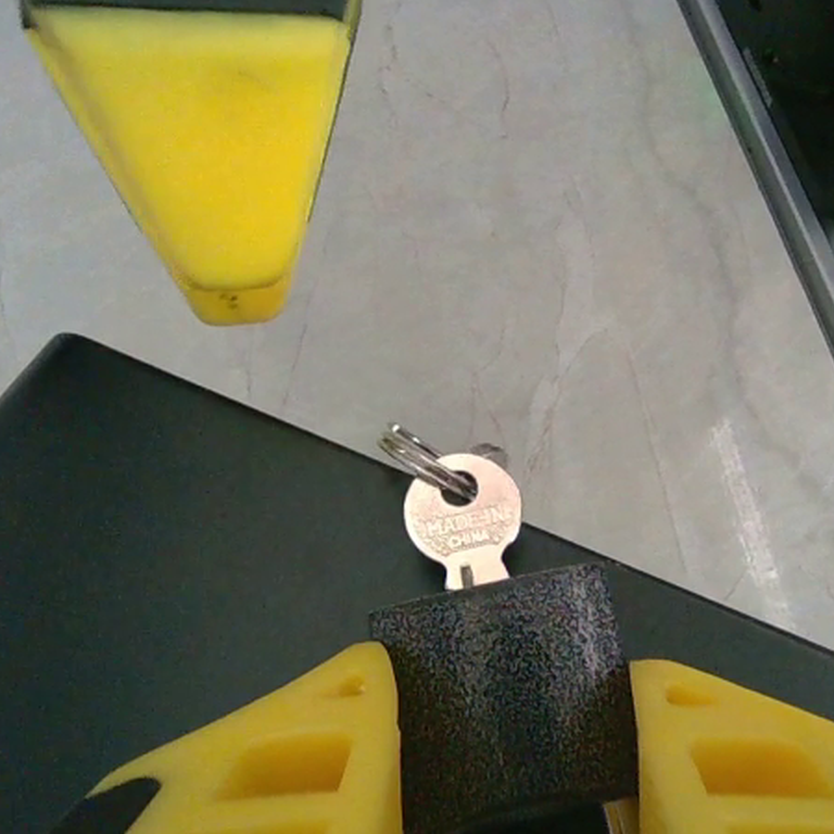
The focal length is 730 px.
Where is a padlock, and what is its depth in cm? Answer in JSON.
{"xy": [506, 721], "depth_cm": 8.4}
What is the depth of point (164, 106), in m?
0.088
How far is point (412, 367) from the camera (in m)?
0.323
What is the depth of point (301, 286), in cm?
34.0
